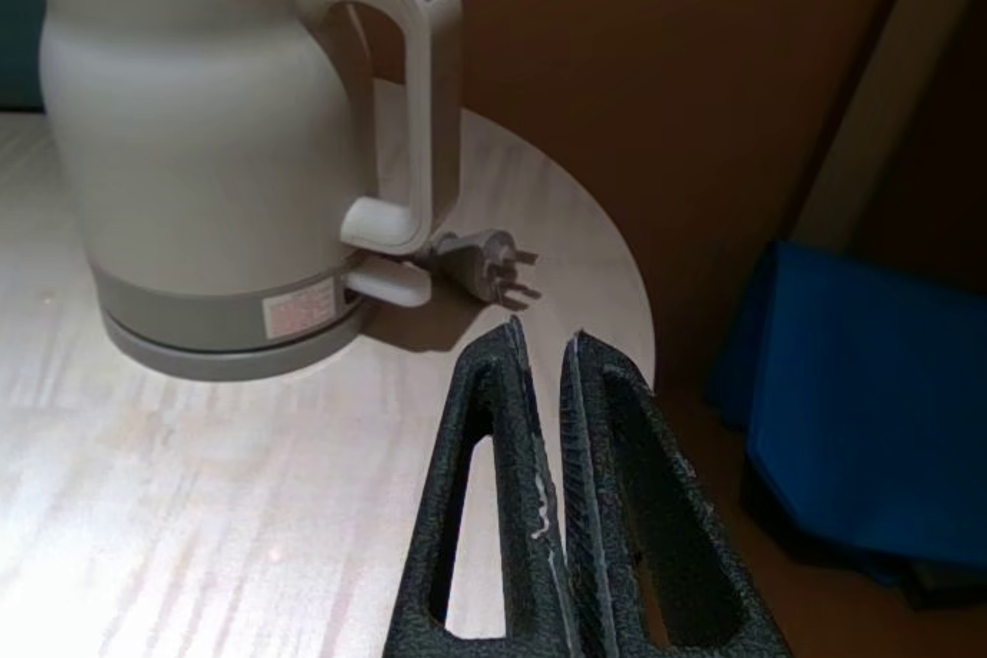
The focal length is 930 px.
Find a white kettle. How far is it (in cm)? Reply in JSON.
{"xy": [229, 118], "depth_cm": 34.2}
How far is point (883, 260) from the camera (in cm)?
84.2
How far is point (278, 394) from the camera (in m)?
0.43
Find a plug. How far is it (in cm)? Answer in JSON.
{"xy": [479, 265], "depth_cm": 44.8}
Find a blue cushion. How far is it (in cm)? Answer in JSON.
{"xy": [923, 403], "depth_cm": 71.4}
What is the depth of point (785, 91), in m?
0.77
